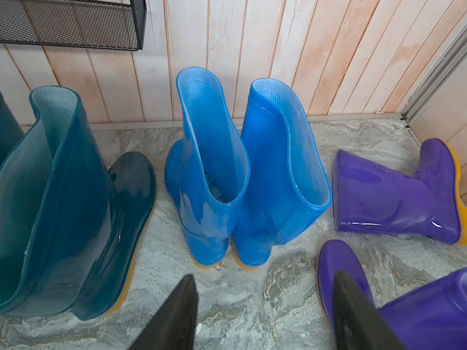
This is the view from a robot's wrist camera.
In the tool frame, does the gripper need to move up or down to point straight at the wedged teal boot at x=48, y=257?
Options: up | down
down
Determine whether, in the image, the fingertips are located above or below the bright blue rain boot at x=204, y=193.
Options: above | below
below
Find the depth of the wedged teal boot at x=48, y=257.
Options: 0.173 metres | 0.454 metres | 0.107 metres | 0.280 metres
0.173 metres
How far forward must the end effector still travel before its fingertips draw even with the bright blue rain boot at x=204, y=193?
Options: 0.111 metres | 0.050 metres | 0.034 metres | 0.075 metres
0.111 metres
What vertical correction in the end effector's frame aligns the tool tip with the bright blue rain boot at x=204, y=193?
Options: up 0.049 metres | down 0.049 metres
down 0.049 metres
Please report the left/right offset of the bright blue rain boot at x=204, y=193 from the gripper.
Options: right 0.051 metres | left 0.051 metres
left 0.051 metres
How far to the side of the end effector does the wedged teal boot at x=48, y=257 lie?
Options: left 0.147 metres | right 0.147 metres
left 0.147 metres
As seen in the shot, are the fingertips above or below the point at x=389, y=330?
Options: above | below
above
